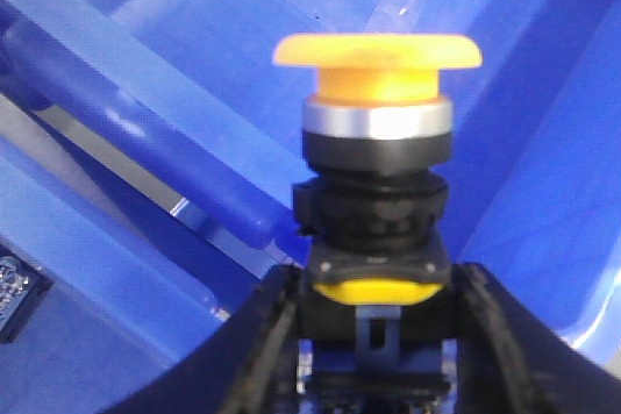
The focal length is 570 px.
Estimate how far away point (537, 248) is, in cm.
25.9
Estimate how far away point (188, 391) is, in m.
0.07
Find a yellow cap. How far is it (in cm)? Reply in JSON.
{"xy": [365, 70], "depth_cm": 9.4}
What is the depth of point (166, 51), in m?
0.34
